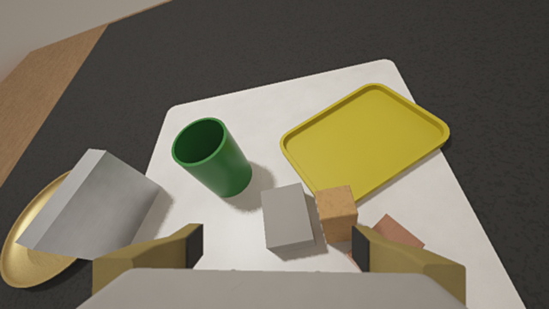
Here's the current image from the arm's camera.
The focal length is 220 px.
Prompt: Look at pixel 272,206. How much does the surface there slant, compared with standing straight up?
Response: 90°.

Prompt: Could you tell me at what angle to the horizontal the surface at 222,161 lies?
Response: 90°.

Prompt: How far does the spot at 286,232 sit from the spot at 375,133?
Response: 162 mm.

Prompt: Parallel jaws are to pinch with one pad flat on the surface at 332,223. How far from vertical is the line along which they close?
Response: 90°.

